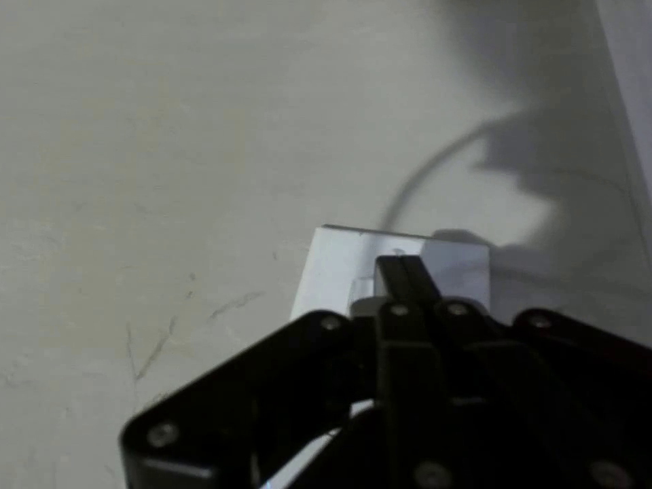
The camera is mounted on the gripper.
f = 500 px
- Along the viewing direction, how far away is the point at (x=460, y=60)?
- Its depth is about 35.8 centimetres.
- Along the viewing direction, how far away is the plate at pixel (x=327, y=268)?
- Its depth is about 24.0 centimetres.
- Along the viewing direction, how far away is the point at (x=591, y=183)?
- Its depth is about 27.3 centimetres.
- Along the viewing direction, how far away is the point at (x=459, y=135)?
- Its depth is about 30.4 centimetres.
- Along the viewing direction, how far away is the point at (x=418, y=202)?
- Its depth is about 26.8 centimetres.
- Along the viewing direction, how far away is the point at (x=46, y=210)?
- Its depth is about 27.8 centimetres.
